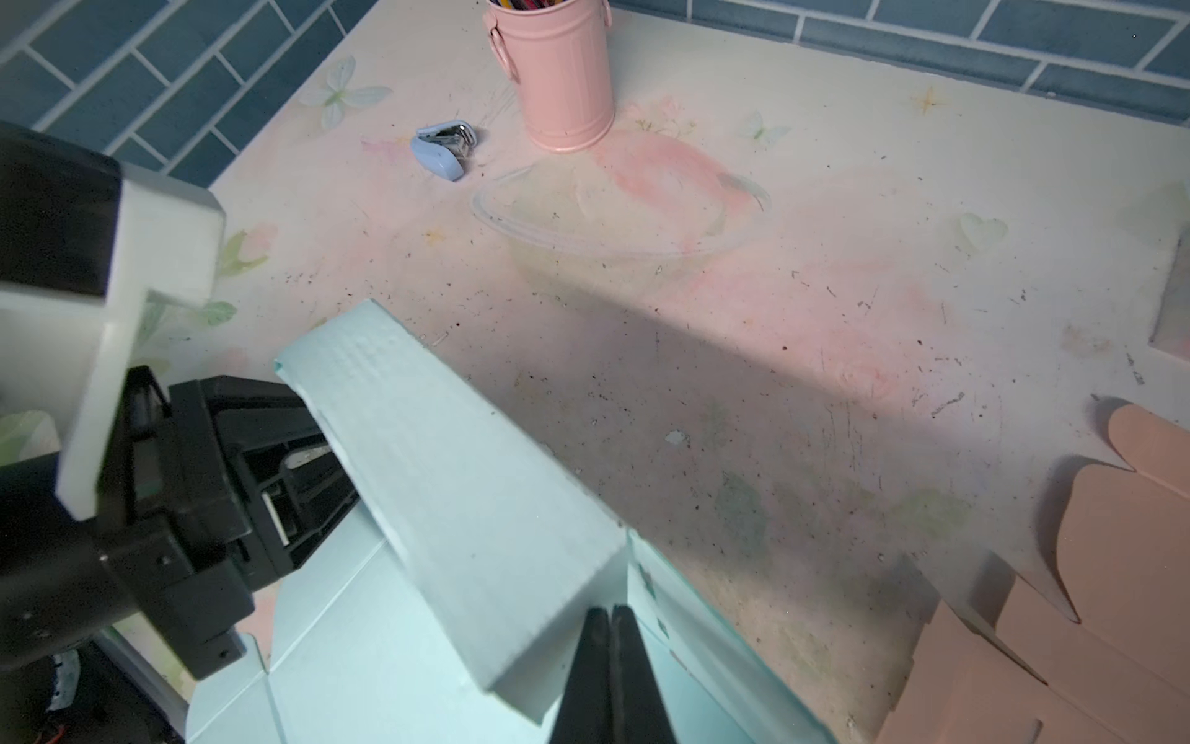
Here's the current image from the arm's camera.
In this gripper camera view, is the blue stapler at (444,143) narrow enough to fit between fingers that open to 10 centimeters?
Yes

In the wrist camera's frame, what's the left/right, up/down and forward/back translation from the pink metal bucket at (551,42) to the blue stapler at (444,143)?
Left 11.6 centimeters; down 2.9 centimeters; forward 8.3 centimeters

